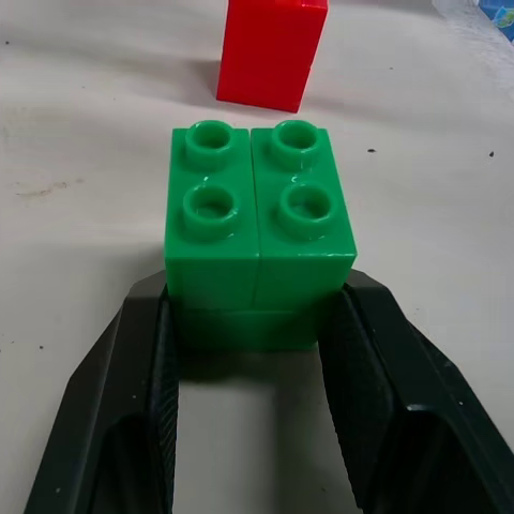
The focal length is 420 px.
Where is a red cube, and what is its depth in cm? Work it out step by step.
Pixel: (271, 55)
Edges: (223, 45), (313, 57)
Size in pixels = √((313 - 223)² + (57 - 45)²) = 91 px
True size ≈ 3.1 cm
Distance = focal length · true size / size in pixels = 420 · 3.1 / 91 = 14.3 cm
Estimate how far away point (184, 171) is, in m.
0.085
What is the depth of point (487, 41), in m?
0.217
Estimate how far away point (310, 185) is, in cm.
7.8
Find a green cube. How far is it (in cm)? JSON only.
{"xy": [263, 229], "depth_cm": 7.6}
